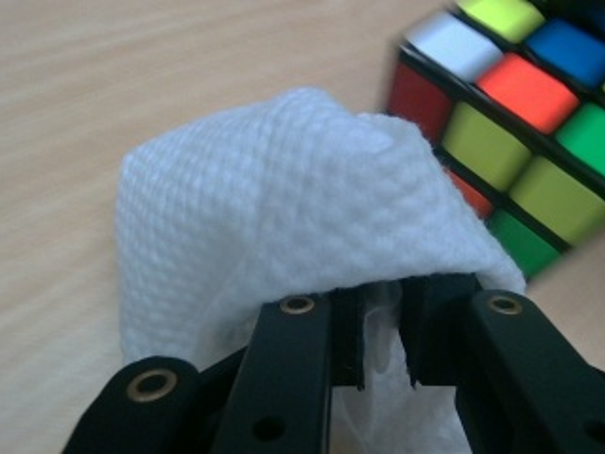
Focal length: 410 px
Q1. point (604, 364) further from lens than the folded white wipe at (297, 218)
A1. Yes.

